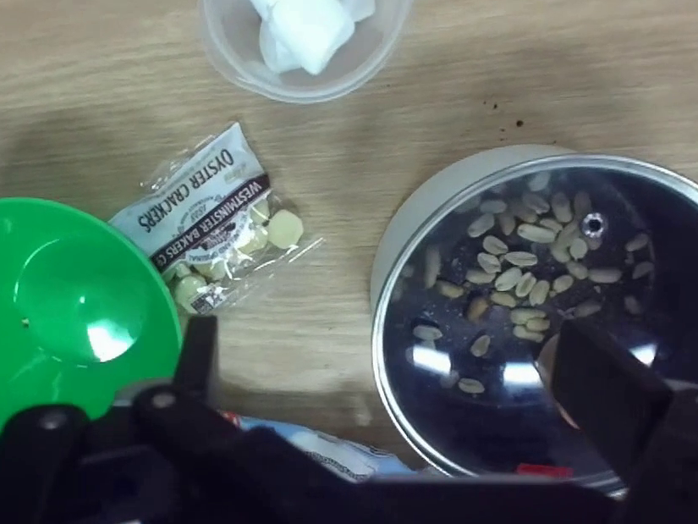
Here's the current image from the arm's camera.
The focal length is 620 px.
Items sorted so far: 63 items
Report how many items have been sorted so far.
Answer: So far, 63 items have been sorted.
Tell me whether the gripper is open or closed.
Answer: Open
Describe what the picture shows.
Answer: A wooden surface seen from above holds a green bowl, a packet of oyster crackers, a clear plastic cup with white pieces in it, and a round dark container with peanuts, with dark gripper parts at the bottom.
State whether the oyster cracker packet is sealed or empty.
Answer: Sealed, with crackers inside
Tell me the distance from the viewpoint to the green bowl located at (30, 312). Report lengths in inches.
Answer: 14.6
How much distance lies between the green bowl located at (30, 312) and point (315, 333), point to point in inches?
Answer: 7.1
